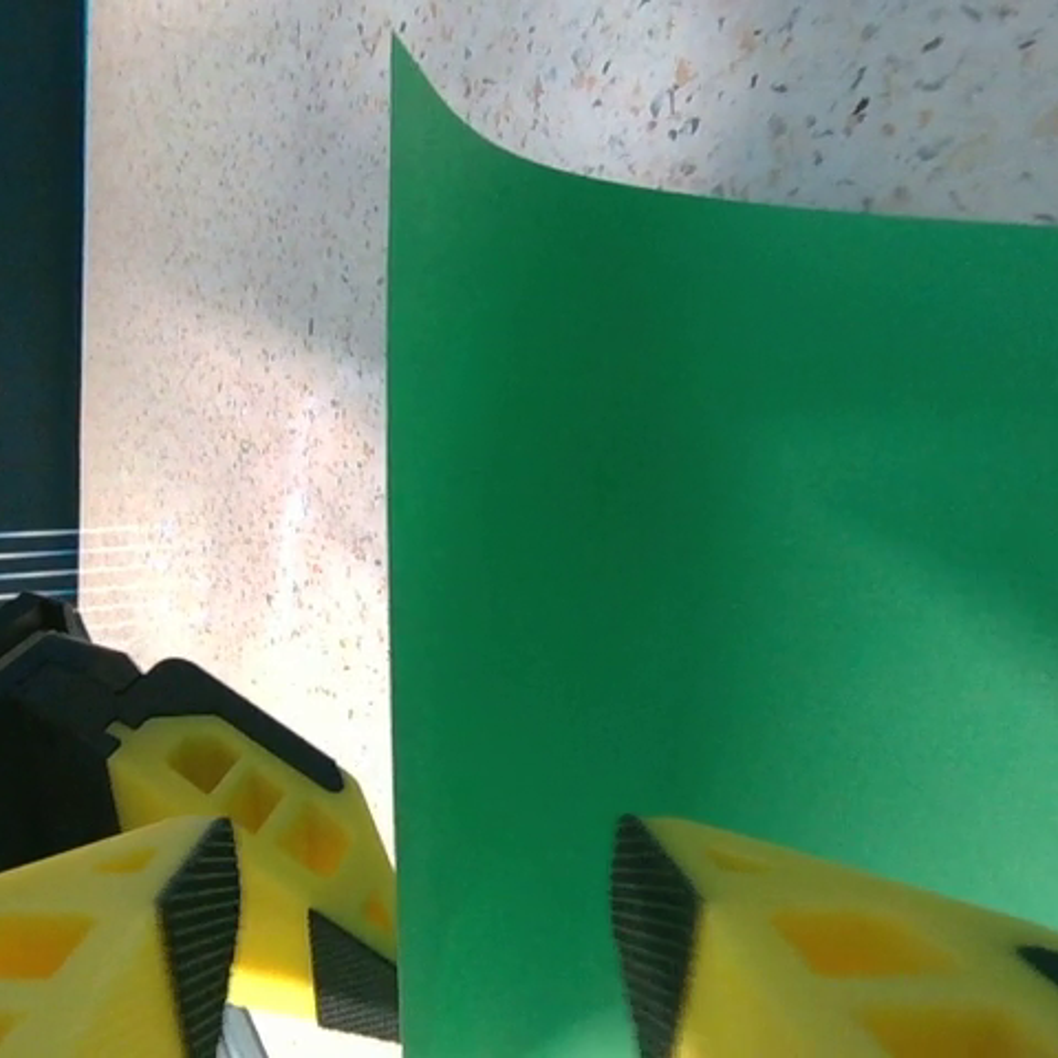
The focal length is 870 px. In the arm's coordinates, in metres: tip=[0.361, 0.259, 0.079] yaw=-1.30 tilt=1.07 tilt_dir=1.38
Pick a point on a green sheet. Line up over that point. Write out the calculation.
Green sheet: pixel (754, 479)
Going straight down, the gripper lands at: (813, 752)
Error right in the image ≈ -0.010 m
Error up in the image ≈ 0.041 m
Image right, in the arm's axes = (cos(yaw), sin(yaw)) = (cos(-1.30), sin(-1.30)) = (0.267, -0.964)
Image up, in the arm's axes = (-sin(yaw), cos(yaw)) = (0.964, 0.267)
Move = error right * image right + error up * image up = -0.010 * (0.267, -0.964) + 0.041 * (0.964, 0.267) = (0.037, 0.021) m
Goal = tip + move = (0.361, 0.259) + (0.037, 0.021) = (0.398, 0.280) m
Length of the move = sqrt(0.037^2 + 0.021^2) = 0.043 m
Already lined up (within 0.02 m)? 0.043 >= 0.02, so no
